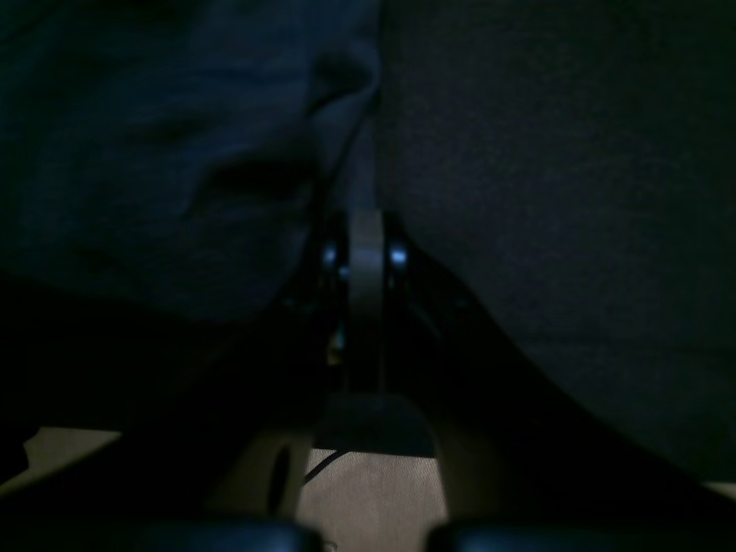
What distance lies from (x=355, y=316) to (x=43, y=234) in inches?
5.57

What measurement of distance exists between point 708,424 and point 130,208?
0.236 meters

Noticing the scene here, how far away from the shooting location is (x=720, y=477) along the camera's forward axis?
16.5 centimetres

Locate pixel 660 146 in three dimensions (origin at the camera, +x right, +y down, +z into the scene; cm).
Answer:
(10.0, -4.4, 14.2)

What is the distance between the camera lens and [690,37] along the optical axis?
134 mm

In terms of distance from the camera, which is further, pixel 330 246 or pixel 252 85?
pixel 252 85

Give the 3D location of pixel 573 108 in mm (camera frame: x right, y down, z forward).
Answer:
(70, -57, 141)

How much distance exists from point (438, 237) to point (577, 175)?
0.172 feet

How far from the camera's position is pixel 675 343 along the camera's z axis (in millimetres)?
156

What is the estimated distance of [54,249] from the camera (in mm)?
161

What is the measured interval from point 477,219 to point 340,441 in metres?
0.105

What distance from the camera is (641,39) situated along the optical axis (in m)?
0.135

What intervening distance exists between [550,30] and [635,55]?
29 millimetres

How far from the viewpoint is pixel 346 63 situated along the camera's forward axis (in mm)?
139

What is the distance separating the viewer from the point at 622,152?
0.471 ft

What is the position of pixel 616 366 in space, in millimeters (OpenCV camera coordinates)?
(95, 35, 159)

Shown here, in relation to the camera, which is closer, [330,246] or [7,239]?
[330,246]

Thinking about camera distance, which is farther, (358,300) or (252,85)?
(252,85)

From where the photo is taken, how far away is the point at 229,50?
0.143 metres

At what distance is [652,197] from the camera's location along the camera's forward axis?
0.146 meters
